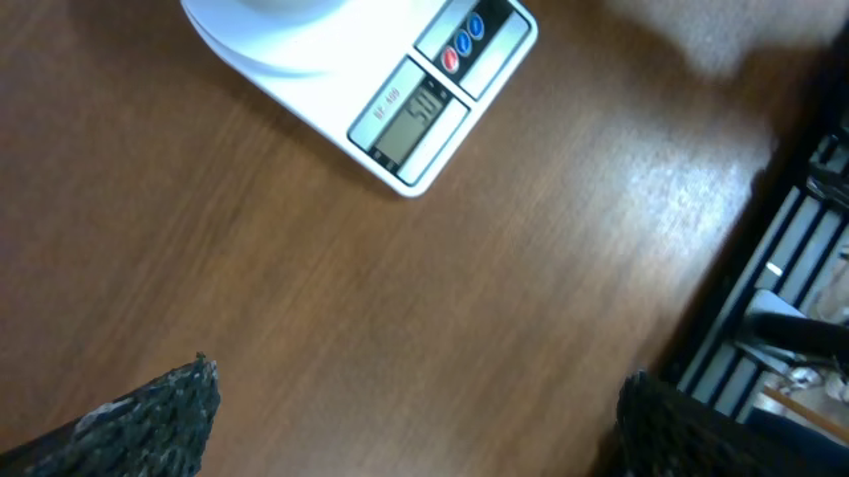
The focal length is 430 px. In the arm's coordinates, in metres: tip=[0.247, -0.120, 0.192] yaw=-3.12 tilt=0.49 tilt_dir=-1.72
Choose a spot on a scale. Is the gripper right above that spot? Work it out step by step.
Scale: at (388, 70)
Going straight down, the gripper lands at: (397, 294)
Error right in the image ≈ -0.008 m
Error up in the image ≈ 0.146 m
Image right, in the arm's axes = (cos(yaw), sin(yaw)) = (cos(-3.12), sin(-3.12)) = (-1.000, -0.022)
Image up, in the arm's axes = (-sin(yaw), cos(yaw)) = (0.022, -1.000)
Move = error right × image right + error up × image up = -0.008 × (-1.000, -0.022) + 0.146 × (0.022, -1.000) = (0.011, -0.146) m
New position = tip + move = (0.247, -0.120) + (0.011, -0.146) = (0.258, -0.266) m
Distance to move = √(0.011² + (-0.146)²) = 0.146 m
Lined up (within 0.02 m)? 0.146 ≥ 0.02, so no
